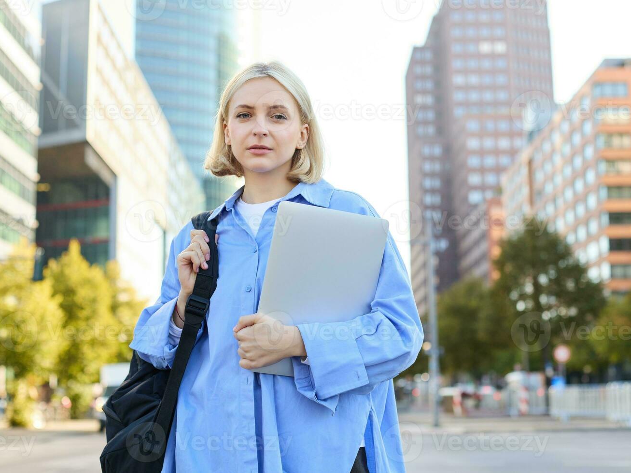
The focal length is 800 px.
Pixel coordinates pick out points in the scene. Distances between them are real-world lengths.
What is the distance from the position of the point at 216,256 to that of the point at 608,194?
243ft

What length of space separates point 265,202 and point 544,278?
3828 cm

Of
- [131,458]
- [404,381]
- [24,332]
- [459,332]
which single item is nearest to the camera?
[131,458]

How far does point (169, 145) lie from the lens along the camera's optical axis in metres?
77.8

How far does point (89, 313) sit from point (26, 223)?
11832 mm

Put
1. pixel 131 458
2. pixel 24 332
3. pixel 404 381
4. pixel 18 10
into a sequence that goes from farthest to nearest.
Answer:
pixel 404 381 > pixel 18 10 > pixel 24 332 > pixel 131 458

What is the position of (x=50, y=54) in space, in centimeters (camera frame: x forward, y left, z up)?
(5270, 1751, 1203)

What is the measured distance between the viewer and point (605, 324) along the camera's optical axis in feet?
148

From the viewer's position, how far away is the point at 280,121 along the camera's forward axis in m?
2.17

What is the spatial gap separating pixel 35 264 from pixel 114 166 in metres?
25.6

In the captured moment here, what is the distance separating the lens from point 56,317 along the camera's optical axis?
29.1 m

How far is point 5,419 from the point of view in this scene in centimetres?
3004

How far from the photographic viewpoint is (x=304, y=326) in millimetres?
1883

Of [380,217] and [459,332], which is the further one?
[459,332]

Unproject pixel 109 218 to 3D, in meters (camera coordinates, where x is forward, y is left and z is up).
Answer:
(56.79, 14.66, 1.26)

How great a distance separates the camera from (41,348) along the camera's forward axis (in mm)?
27858

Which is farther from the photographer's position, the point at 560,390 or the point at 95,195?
the point at 95,195

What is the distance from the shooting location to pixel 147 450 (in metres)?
1.91

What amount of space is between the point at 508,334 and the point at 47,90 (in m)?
33.3

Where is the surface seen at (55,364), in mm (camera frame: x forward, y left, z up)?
(32489, 10617, -5229)

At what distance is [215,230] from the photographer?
2.16 metres

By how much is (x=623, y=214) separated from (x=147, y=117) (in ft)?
138

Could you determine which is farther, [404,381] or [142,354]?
[404,381]
